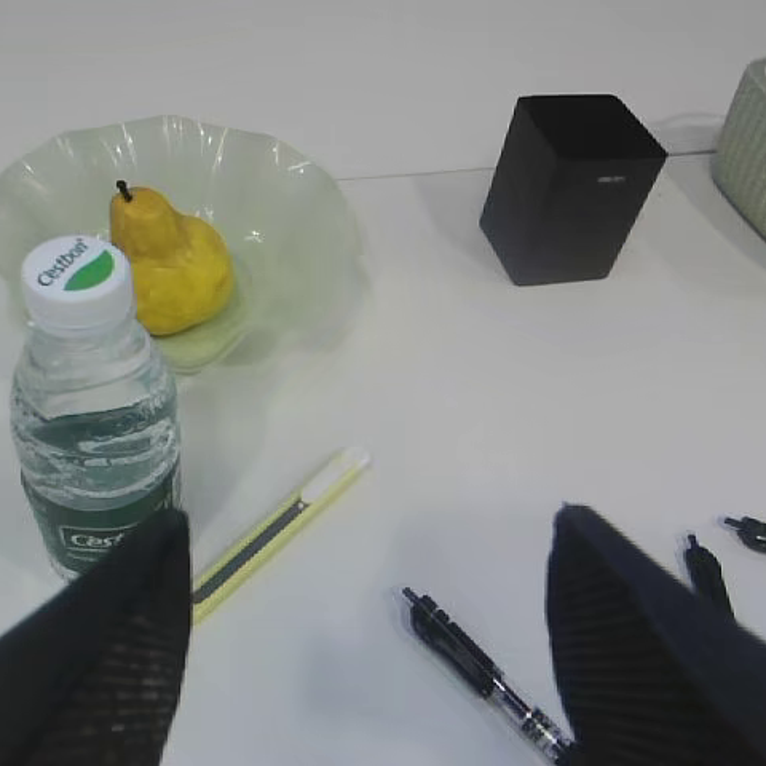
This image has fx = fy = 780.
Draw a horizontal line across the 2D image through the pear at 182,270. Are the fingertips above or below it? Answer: In the 2D image, the fingertips are below the pear at 182,270.
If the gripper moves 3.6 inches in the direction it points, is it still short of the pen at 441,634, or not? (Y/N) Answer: Y
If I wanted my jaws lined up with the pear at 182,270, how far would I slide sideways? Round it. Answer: 4 inches to the left, roughly.
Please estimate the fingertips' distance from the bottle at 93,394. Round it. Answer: About 7 inches.
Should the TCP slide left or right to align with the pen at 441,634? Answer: That's right.
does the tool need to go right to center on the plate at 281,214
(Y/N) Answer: N
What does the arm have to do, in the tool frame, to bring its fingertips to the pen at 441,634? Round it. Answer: Move 1 inch to the right, 7 inches down and 7 inches forward.
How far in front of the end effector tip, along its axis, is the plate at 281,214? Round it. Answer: Still 16 inches.
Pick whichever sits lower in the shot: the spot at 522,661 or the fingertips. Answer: The spot at 522,661 is lower in the shot.
